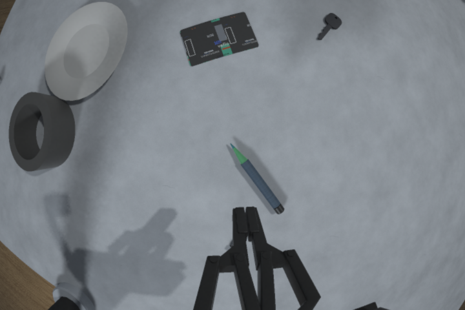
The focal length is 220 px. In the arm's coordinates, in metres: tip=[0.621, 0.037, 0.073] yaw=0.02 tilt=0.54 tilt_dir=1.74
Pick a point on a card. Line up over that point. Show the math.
Card: at (218, 38)
Going straight down, the gripper lands at: (240, 185)
Error right in the image ≈ -0.019 m
Error up in the image ≈ 0.175 m
Image right, in the arm's axes = (cos(yaw), sin(yaw)) = (cos(0.02), sin(0.02)) = (1.000, 0.020)
Image up, in the arm's axes = (-sin(yaw), cos(yaw)) = (-0.020, 1.000)
Move = error right × image right + error up × image up = -0.019 × (1.000, 0.020) + 0.175 × (-0.020, 1.000) = (-0.022, 0.175) m
Target = tip + move = (0.621, 0.037) + (-0.022, 0.175) = (0.599, 0.212) m
Length of the move = √((-0.022)² + 0.175²) = 0.176 m
Lined up before moving (within 0.02 m)? 0.176 ≥ 0.02, so no
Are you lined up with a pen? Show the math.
Pen: at (259, 181)
Going straight down, the gripper lands at: (240, 185)
Error right in the image ≈ 0.021 m
Error up in the image ≈ 0.006 m
Image right, in the arm's axes = (cos(yaw), sin(yaw)) = (cos(0.02), sin(0.02)) = (1.000, 0.020)
Image up, in the arm's axes = (-sin(yaw), cos(yaw)) = (-0.020, 1.000)
Move = error right × image right + error up × image up = 0.021 × (1.000, 0.020) + 0.006 × (-0.020, 1.000) = (0.021, 0.006) m
Target = tip + move = (0.621, 0.037) + (0.021, 0.006) = (0.642, 0.043) m
Length of the move = √(0.021² + 0.006²) = 0.022 m
Lined up (within 0.02 m)? 0.022 ≥ 0.02, so no
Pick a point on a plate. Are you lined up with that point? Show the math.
Plate: at (85, 50)
Going straight down, the gripper lands at: (240, 185)
Error right in the image ≈ -0.207 m
Error up in the image ≈ 0.187 m
Image right, in the arm's axes = (cos(yaw), sin(yaw)) = (cos(0.02), sin(0.02)) = (1.000, 0.020)
Image up, in the arm's axes = (-sin(yaw), cos(yaw)) = (-0.020, 1.000)
Move = error right × image right + error up × image up = -0.207 × (1.000, 0.020) + 0.187 × (-0.020, 1.000) = (-0.211, 0.183) m
Target = tip + move = (0.621, 0.037) + (-0.211, 0.183) = (0.410, 0.220) m
Length of the move = √((-0.211)² + 0.183²) = 0.279 m
Lined up (within 0.02 m)? 0.279 ≥ 0.02, so no
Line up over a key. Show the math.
Key: at (330, 24)
Going straight down, the gripper lands at: (240, 185)
Error right in the image ≈ 0.127 m
Error up in the image ≈ 0.201 m
Image right, in the arm's axes = (cos(yaw), sin(yaw)) = (cos(0.02), sin(0.02)) = (1.000, 0.020)
Image up, in the arm's axes = (-sin(yaw), cos(yaw)) = (-0.020, 1.000)
Move = error right × image right + error up × image up = 0.127 × (1.000, 0.020) + 0.201 × (-0.020, 1.000) = (0.123, 0.204) m
Target = tip + move = (0.621, 0.037) + (0.123, 0.204) = (0.744, 0.241) m
Length of the move = √(0.123² + 0.204²) = 0.238 m
Lined up before moving (within 0.02 m)? 0.238 ≥ 0.02, so no
